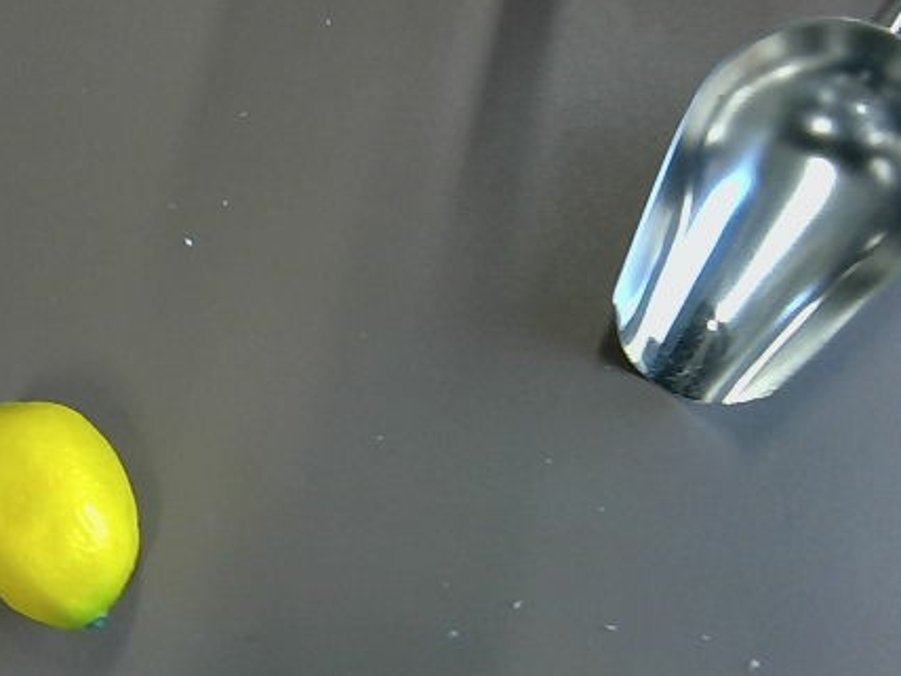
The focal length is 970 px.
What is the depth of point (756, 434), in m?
0.376
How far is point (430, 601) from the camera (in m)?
0.378
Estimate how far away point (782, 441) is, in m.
0.374
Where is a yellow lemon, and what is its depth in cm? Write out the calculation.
Position in the image: (36, 485)
Edges: (43, 403), (43, 622)
Apparent size = 622 − 403 = 219 px
Real size ≈ 8.0 cm
Distance = focal length × real size / apparent size = 970 × 8.0 / 219 = 35.4 cm
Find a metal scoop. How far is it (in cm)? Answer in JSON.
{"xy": [813, 161], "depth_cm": 36.5}
